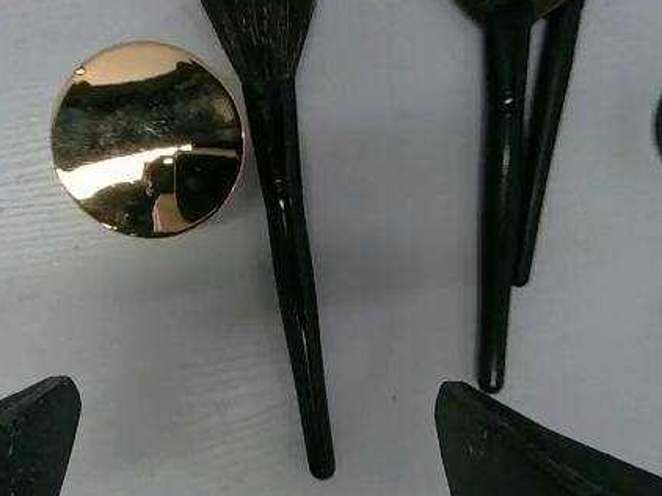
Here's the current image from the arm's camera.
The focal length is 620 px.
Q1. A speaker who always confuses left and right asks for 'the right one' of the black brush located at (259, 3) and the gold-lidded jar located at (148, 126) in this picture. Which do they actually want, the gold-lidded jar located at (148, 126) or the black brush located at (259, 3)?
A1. the gold-lidded jar

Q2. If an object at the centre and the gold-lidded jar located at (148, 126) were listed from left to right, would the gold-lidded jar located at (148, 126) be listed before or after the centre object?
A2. before

